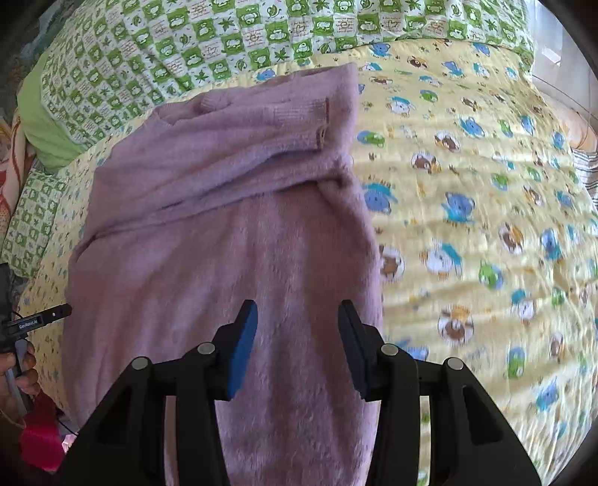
Operator: quick check: the point at <320, 397> or the mauve knit sweater located at <224, 232> closer to cam?
Robot: point at <320, 397>
Operator: Which is nearer to the camera, would you say: the point at <219, 62> or the ribbed cuff located at <319, 120>?
Robot: ribbed cuff located at <319, 120>
Operator: Which sits in front relative to the camera, the point at <269, 134> or the point at <176, 74>?
Robot: point at <269, 134>
Operator: Could you work out the distance between the mauve knit sweater located at <224, 232> and the point at <320, 397> in cm? Just the number.
Robot: 16.1
